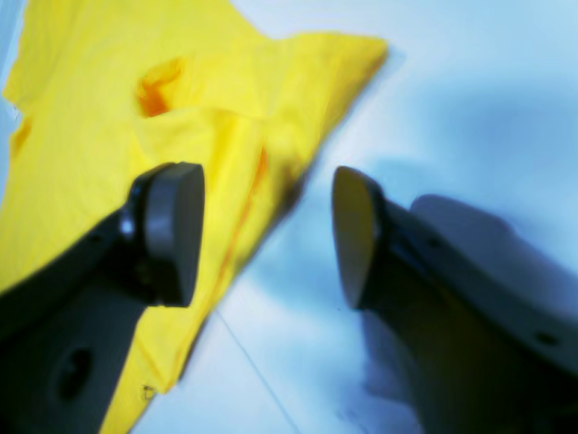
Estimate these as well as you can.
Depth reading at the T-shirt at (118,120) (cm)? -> Roughly 28.6 centimeters
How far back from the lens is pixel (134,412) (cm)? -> Roughly 25.6 centimeters
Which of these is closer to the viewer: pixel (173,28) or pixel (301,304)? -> Pixel (301,304)
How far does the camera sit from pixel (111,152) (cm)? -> Roughly 28.9 centimeters
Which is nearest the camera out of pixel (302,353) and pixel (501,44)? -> Pixel (501,44)
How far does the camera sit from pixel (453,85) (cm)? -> Roughly 15.4 centimeters
